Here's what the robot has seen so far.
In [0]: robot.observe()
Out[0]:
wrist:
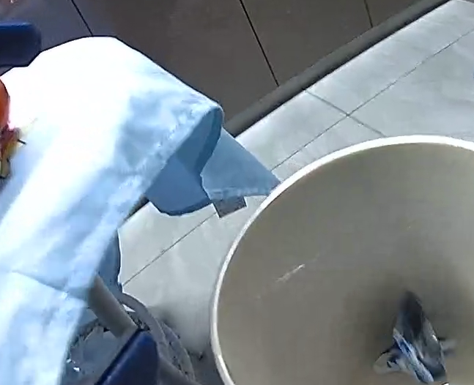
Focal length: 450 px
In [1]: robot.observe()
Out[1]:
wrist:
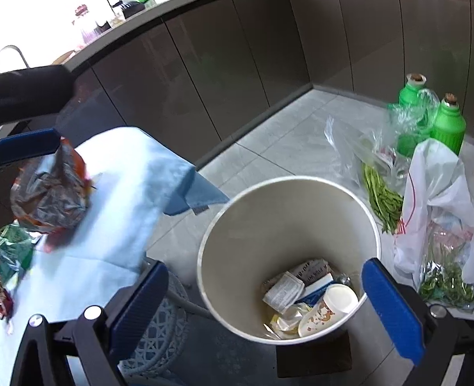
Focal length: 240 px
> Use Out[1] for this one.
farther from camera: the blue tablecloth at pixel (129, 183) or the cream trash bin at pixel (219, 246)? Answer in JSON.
{"answer": "cream trash bin"}
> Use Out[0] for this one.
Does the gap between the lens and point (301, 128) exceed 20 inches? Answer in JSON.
{"answer": true}
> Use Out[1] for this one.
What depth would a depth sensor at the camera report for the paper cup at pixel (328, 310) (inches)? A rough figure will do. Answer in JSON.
{"answer_in": 11}
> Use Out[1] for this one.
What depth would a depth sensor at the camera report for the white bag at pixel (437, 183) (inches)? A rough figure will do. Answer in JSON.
{"answer_in": 19}
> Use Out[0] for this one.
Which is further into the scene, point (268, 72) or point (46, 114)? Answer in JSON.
{"answer": "point (268, 72)"}
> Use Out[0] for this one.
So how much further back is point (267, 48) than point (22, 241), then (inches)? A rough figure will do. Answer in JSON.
{"answer_in": 36}
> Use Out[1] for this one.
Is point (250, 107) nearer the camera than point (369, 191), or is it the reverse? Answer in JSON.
{"answer": "point (369, 191)"}
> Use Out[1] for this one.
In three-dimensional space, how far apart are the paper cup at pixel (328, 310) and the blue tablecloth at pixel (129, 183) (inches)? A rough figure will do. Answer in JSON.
{"answer_in": 12}
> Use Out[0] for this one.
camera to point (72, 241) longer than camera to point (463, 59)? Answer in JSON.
{"answer": false}
